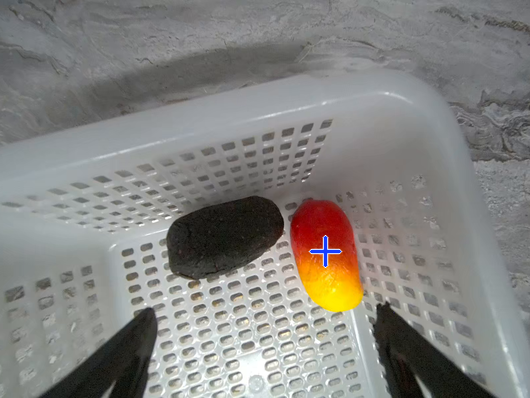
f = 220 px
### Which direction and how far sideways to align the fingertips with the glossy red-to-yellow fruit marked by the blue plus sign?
right by 41 millimetres

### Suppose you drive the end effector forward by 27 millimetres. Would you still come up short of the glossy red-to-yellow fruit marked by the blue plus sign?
yes

